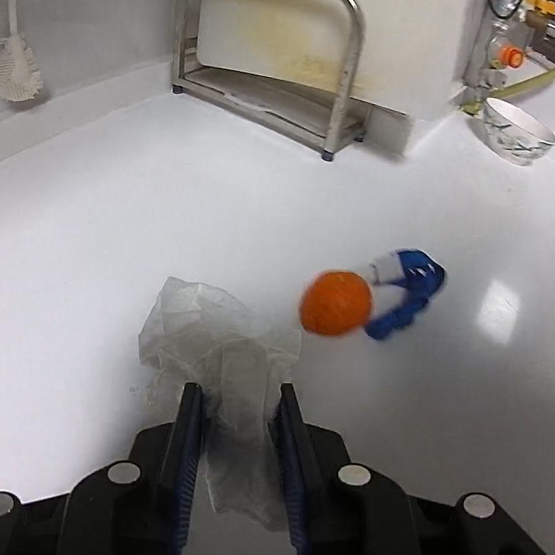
<question>If a pan meant to centre the blue wrapper went the wrong way, which edge of the view would the blue wrapper drift toward, right or left?</question>
<answer>right</answer>
<question>In the camera image, which way should you move to go from the crumpled white tissue toward the blue wrapper, right or left?</question>
<answer>right</answer>
<question>Seen from the camera, does reaching the crumpled white tissue from its right put the hand between the orange peel ball and the crumpled white tissue?</question>
<answer>yes</answer>
